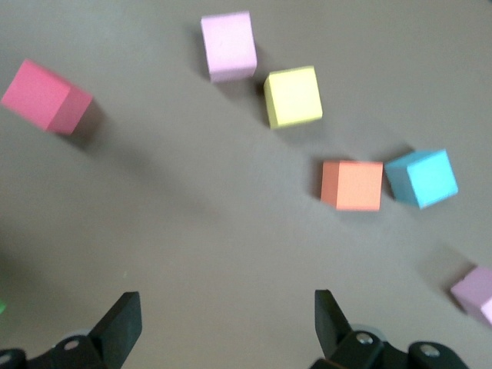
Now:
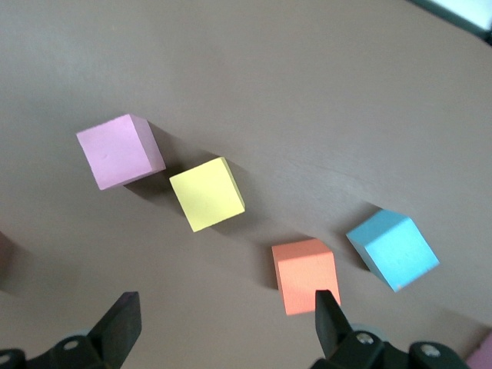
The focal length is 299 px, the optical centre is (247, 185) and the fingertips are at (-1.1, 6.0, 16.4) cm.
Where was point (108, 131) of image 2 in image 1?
[227, 22]
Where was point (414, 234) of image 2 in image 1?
[445, 165]
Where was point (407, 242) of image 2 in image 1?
[438, 170]
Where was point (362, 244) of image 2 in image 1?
[404, 166]
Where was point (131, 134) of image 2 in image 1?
[246, 28]
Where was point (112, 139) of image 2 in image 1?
[229, 30]
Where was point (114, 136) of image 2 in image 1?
[232, 27]
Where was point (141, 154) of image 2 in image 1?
[250, 48]
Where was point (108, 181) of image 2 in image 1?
[218, 65]
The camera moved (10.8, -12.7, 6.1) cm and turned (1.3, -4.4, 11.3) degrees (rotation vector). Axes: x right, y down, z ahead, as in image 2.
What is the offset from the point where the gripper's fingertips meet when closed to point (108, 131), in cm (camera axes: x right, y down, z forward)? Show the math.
Same point in image 1: (227, 22)
Lens distortion: small
Corrected for the turn = (227, 22) rotated by (-1.3, 4.4, -11.3) degrees = (220, 36)
Parallax in x = 220 - 108 = 112 px
Pixels from centre = 220 - 247 = -27 px
Depth = (focal length · move right - pixels from centre · move ahead) / parallax = (299 · 10.8 - (-27) · 6.1) / 112 = (3229.2 - (-164.7)) / 112 = 3393.9 / 112 = 30.3 cm
Right of the camera ≈ -14.3 cm
Down from the camera ≈ -5.6 cm
From the fingertips = (right, down, depth) - fingertips = (-14.3, -5.6, 30.3) - (-1.1, 6.0, 16.4) = (-13.2, -11.6, 13.9) cm
Would closing now pinch that exact spot? no
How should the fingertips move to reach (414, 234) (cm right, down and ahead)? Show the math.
Same point in image 1: (445, 165)
Lens distortion: small
Corrected for the turn = (445, 165) rotated by (-1.3, 4.4, -11.3) degrees = (471, 128)
Parallax in y = 128 - 234 = -106 px
Pixels from centre = 128 - 185 = -57 px
Depth = (focal length · move down - pixels from centre · move ahead) / parallax = (299 · (-12.7) - (-57) · 6.1) / (-106) = (-3797.3 - (-347.7)) / (-106) = -3449.6 / (-106) = 32.5 cm
Right of the camera ≈ 18.4 cm
Down from the camera ≈ 5.4 cm
From the fingertips = (right, down, depth) - fingertips = (18.4, 5.4, 32.5) - (-1.1, 6.0, 16.4) = (19.5, -0.6, 16.1) cm
Would closing now pinch that exact spot? no
